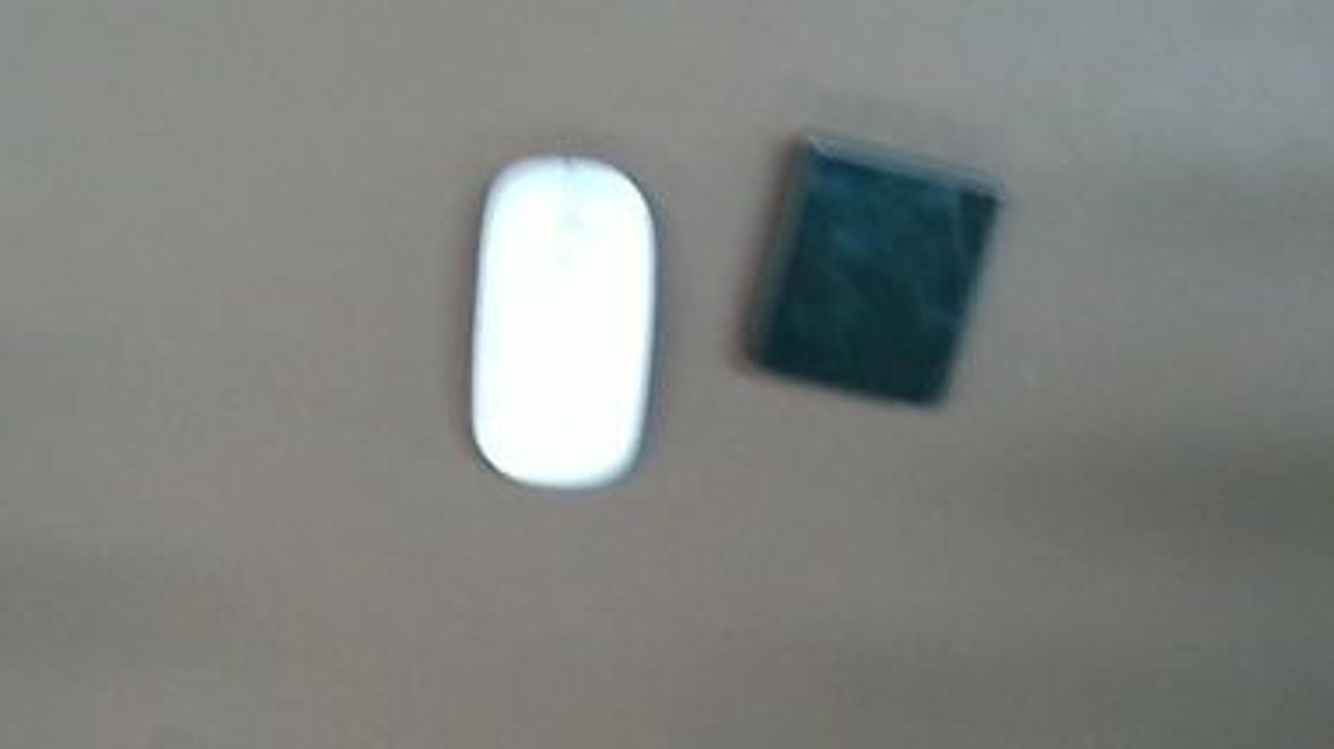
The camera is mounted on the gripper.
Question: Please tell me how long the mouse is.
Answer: 11.5 centimetres

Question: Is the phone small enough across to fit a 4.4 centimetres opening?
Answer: no

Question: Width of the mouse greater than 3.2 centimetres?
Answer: yes

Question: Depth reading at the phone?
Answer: 47.9 centimetres

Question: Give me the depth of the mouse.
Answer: 46.8 centimetres

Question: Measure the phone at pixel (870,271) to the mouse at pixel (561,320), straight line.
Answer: 11.1 centimetres

